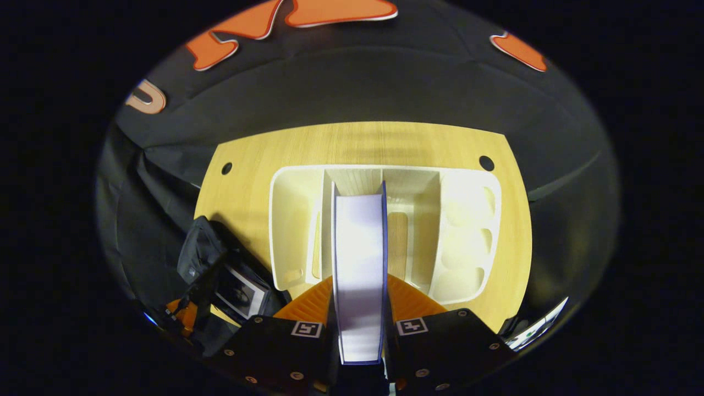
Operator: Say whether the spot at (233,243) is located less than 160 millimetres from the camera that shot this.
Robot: no
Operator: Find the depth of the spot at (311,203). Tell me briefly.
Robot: Close to 389 millimetres.
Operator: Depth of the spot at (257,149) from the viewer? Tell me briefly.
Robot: Looks like 496 millimetres.
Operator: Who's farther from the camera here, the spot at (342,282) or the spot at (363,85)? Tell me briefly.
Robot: The spot at (363,85) is the more distant one.
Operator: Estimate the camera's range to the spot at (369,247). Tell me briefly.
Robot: The camera is 129 millimetres from the spot at (369,247).
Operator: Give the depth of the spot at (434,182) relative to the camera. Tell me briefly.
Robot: I'd estimate 233 millimetres.
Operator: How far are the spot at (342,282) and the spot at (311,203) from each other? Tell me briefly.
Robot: Around 290 millimetres.
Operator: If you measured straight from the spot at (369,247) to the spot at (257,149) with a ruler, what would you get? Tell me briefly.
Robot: I'd say 548 millimetres.
